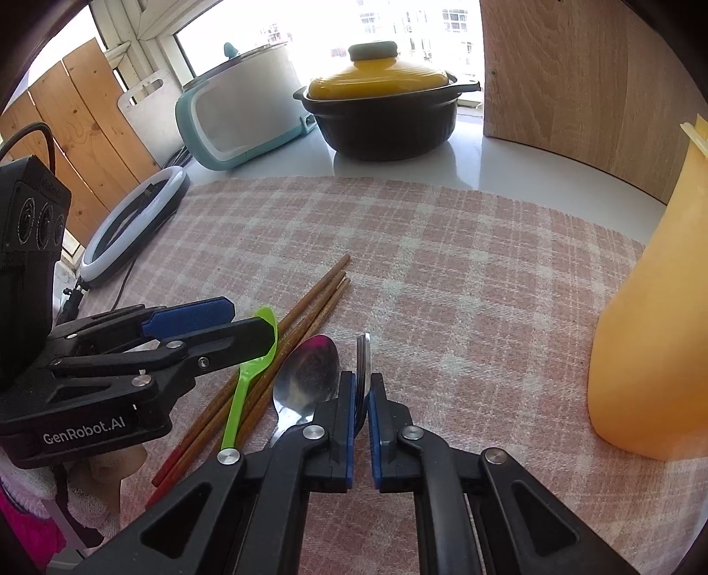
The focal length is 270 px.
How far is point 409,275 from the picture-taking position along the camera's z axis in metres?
0.168

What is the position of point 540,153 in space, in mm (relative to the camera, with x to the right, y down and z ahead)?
(208, -174, 219)

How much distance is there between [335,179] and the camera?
239 millimetres

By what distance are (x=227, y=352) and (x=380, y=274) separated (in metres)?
0.106

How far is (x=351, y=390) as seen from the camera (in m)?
0.101

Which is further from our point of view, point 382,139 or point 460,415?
point 382,139

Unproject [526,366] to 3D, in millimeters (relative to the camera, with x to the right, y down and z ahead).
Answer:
(93, 32, 124)

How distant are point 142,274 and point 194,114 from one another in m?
0.199

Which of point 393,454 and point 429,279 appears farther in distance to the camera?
point 429,279

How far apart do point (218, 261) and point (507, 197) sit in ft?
0.842

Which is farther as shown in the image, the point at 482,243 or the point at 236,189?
the point at 236,189

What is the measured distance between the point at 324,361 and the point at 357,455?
0.171 ft

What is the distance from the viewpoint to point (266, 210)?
0.778 feet

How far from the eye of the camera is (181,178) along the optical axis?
1.023 ft

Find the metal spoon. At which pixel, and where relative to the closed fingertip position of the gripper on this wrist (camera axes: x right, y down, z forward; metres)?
(305, 381), offset (-0.027, 0.002, 0.007)

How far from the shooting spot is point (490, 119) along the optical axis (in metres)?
0.227

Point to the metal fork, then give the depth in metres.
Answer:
(363,354), 0.121 metres

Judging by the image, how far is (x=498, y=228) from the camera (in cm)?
17.3

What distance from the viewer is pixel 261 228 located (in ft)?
0.735
